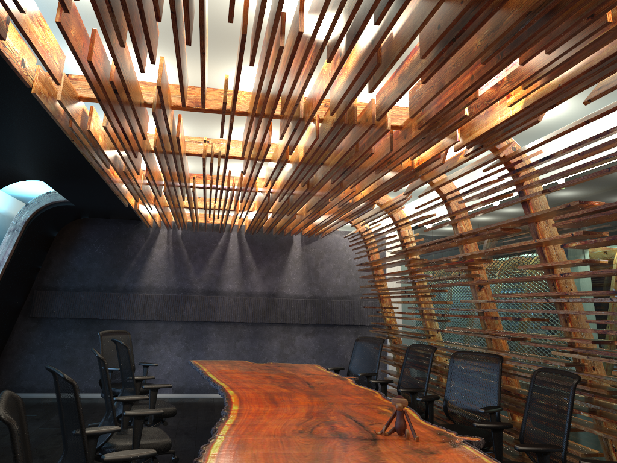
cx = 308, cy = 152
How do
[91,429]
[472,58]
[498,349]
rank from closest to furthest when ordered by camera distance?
1. [472,58]
2. [91,429]
3. [498,349]

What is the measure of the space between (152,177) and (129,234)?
458 cm

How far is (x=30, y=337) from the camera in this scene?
909 centimetres

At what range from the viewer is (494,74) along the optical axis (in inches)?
120

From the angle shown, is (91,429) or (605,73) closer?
(605,73)

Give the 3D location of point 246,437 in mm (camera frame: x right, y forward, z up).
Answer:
(-386, 3267, -1766)

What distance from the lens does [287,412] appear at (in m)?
4.10

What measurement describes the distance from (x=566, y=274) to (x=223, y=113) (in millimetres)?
2770

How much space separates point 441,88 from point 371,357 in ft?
16.3

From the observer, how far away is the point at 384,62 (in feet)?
10.0

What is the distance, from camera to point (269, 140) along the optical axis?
14.7ft

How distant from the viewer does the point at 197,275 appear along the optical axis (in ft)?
32.4

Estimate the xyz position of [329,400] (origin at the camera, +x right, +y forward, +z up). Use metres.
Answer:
(0.18, 4.69, -2.20)

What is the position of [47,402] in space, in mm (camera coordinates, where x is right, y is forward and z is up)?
(-4202, 8520, -4032)

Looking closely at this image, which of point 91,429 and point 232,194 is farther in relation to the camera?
point 232,194

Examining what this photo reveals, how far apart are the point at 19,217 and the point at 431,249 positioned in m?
6.12

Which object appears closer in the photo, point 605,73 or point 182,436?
point 605,73

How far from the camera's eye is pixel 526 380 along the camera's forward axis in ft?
15.2

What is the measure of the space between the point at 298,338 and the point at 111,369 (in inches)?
163

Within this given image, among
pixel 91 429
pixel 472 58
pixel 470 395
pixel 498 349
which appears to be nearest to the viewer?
pixel 472 58

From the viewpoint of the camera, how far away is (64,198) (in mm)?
8239

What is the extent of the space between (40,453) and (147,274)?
411cm

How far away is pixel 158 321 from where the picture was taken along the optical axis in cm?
953
